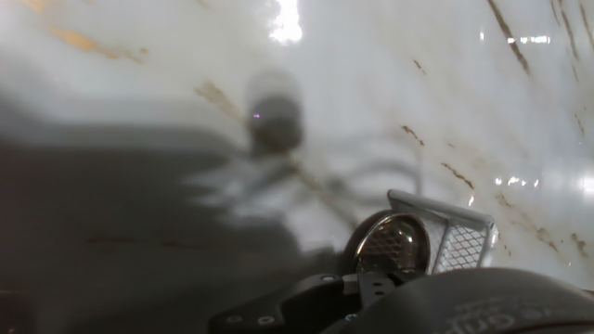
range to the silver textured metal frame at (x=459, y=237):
10.0 inches
